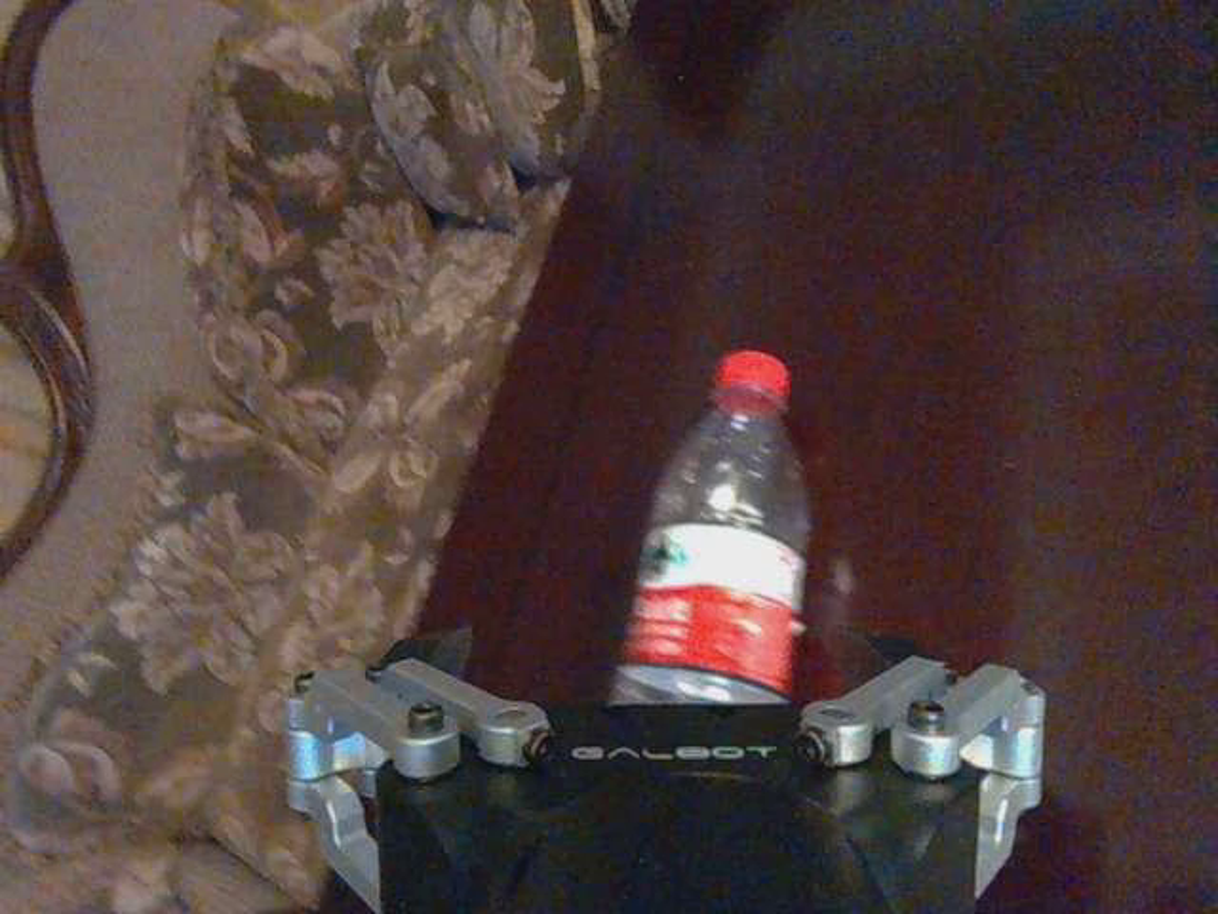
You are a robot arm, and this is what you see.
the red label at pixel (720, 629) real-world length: 62 millimetres
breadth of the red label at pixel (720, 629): 29 millimetres
